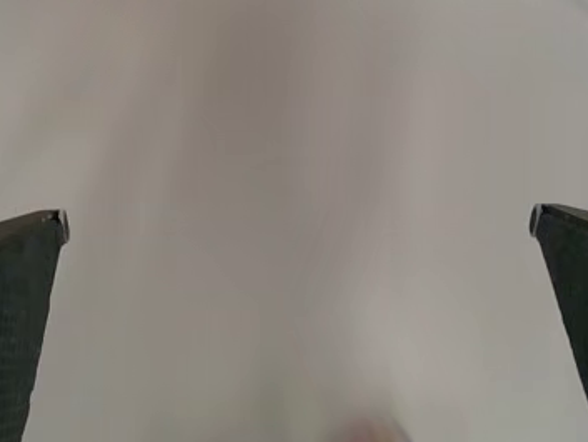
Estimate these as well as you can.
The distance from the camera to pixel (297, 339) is 0.196 meters.
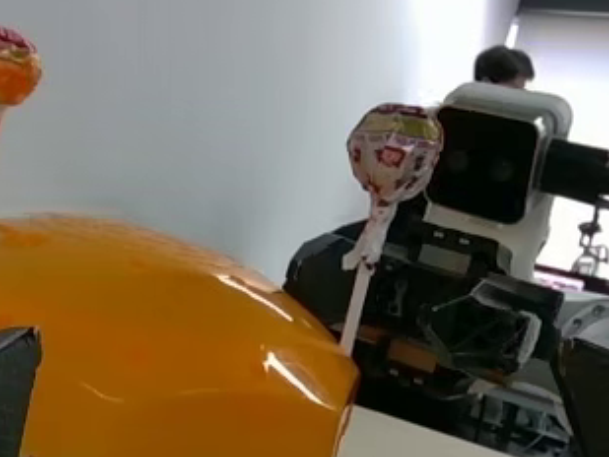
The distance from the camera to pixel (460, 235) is 0.304 meters.
